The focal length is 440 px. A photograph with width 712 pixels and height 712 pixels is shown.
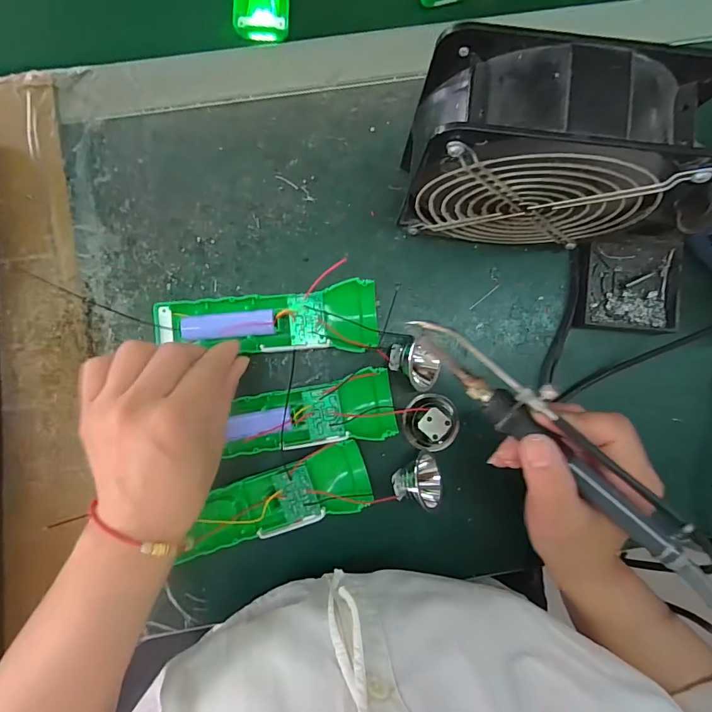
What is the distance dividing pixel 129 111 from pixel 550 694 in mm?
454

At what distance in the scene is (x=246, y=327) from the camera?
0.306 m

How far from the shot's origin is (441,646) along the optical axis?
22.4 cm

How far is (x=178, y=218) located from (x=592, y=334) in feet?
1.081

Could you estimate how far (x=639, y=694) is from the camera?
0.691 feet

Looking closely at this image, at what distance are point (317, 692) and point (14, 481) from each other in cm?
26.6

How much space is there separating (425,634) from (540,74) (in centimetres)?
28.2

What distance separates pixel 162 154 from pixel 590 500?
372 millimetres

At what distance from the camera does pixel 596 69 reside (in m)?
0.193

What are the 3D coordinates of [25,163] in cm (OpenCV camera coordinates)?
(-24.2, -14.1, 31.9)

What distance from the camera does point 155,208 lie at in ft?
1.089

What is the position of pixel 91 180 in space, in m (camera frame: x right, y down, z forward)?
(-0.199, -0.132, 0.328)

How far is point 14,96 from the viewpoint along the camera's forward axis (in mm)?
318

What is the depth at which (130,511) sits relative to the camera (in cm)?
22.4

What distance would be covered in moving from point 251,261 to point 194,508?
184mm

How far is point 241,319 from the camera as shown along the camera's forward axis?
30.6 cm

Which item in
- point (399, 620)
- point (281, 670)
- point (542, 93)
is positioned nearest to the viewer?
point (542, 93)

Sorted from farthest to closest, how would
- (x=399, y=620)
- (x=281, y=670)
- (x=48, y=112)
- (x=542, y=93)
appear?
1. (x=48, y=112)
2. (x=399, y=620)
3. (x=281, y=670)
4. (x=542, y=93)

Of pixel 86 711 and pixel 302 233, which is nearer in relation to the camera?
pixel 86 711

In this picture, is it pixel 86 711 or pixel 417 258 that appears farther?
pixel 417 258

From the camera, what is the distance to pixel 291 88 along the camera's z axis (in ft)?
1.090

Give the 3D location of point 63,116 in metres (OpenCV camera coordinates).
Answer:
(-0.217, -0.177, 0.322)

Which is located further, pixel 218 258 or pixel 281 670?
pixel 218 258
